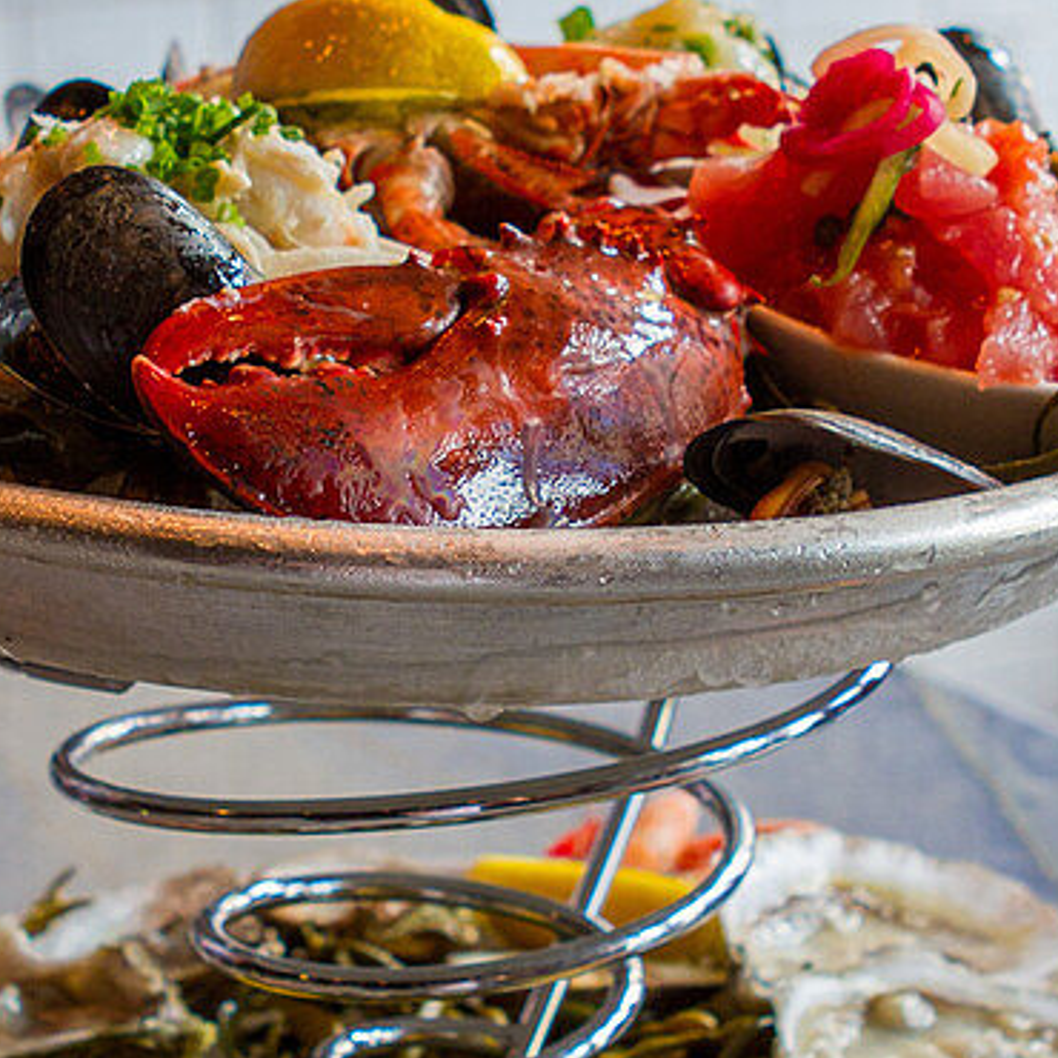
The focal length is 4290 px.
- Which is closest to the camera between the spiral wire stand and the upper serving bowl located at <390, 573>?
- The upper serving bowl.
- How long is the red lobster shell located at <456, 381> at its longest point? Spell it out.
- Four inches.
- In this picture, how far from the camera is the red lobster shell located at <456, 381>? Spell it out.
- Thirty inches.
